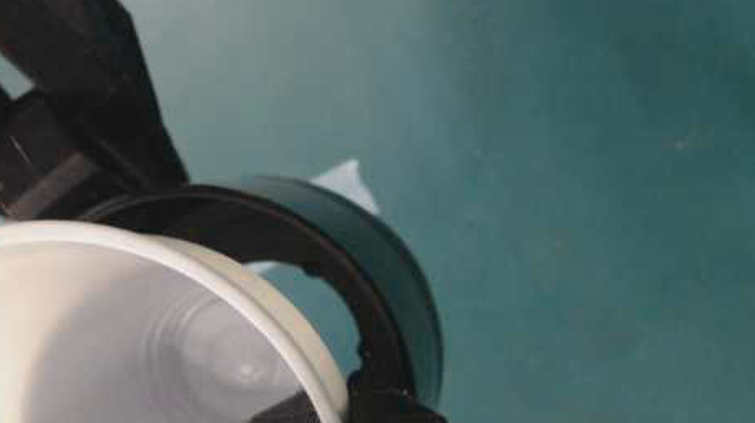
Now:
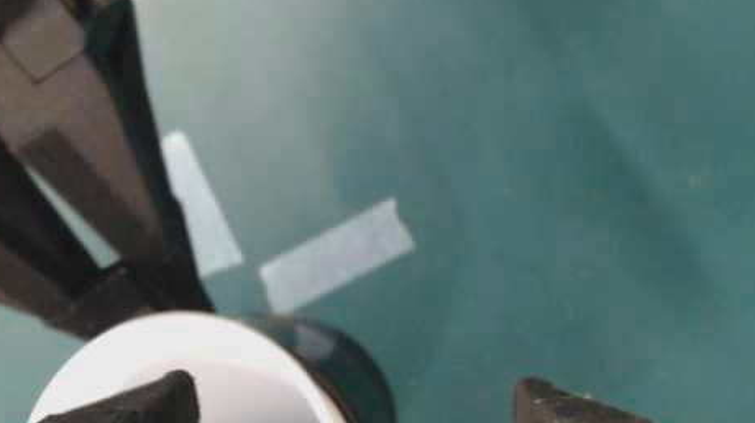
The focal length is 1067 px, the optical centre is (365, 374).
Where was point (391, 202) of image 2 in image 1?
[352, 163]
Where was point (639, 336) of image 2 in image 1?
[615, 314]
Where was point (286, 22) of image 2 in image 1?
out of view
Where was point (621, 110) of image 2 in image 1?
[604, 65]
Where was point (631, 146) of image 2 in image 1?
[613, 106]
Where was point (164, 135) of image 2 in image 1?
hidden
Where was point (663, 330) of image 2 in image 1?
[642, 308]
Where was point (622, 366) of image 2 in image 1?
[597, 346]
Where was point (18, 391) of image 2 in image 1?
out of view
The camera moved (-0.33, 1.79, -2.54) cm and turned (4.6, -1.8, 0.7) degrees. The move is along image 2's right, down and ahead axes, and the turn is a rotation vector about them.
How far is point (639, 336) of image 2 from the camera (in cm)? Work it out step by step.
Same point in image 1: (615, 314)
Lens distortion: small
With the camera's turn undone = (615, 314) rotated by (-4.6, 1.8, -0.7) degrees = (650, 396)
Disparity in y = 396 - 336 = 60 px
Pixels from centre = 396 - 374 = 22 px
Depth = (focal length * move down - pixels from centre * move ahead) / disparity = (1067 * 1.79 - 22 * (-2.54)) / 60 = (1909.93 - (-55.88)) / 60 = 1965.81 / 60 = 32.8 cm
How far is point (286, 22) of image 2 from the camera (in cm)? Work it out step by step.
Same point in image 1: out of view, so can't triangulate
Depth ~ 34.9 cm
